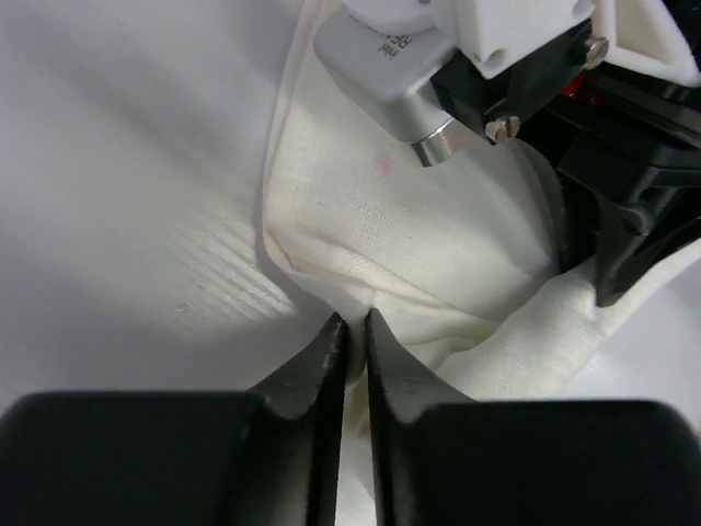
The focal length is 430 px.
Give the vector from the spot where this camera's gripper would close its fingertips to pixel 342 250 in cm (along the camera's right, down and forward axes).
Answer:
(-0.3, -2.4, 0.4)

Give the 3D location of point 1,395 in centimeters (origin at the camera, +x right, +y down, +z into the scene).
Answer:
(-8.8, 3.2, 10.5)

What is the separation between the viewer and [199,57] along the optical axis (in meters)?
0.13

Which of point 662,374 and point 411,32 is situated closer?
point 411,32

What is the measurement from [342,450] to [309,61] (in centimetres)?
13.7

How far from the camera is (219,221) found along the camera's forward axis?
0.434 feet

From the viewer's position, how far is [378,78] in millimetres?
77

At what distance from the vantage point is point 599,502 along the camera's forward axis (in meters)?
0.03

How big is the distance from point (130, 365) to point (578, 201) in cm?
16.9

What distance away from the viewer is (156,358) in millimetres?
122

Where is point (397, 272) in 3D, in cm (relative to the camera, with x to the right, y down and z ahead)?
(1.6, 0.3, 16.5)

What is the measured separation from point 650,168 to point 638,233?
50 mm

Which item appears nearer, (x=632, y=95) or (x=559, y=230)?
(x=632, y=95)

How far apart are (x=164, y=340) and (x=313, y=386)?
0.06 metres

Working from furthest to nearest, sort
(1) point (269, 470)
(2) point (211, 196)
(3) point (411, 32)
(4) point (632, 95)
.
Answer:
(2) point (211, 196) > (4) point (632, 95) > (3) point (411, 32) > (1) point (269, 470)

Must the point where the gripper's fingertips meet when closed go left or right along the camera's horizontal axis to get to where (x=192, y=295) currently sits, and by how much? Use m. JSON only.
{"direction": "left", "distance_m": 0.047}

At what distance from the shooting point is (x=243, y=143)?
13.6cm

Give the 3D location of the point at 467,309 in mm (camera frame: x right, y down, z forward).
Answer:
(47, 19, 183)

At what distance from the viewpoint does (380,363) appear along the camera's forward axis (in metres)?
0.10

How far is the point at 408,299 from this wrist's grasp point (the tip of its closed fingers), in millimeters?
28

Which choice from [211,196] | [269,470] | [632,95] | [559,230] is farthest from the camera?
[559,230]

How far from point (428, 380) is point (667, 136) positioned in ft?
0.26

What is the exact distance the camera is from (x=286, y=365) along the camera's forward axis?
96 millimetres

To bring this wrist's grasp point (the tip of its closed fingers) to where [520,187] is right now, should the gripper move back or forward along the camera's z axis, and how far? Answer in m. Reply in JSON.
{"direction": "forward", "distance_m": 0.053}

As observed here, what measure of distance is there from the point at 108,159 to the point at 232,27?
5.7 cm

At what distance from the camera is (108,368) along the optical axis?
0.12m

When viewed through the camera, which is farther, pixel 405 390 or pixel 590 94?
pixel 590 94
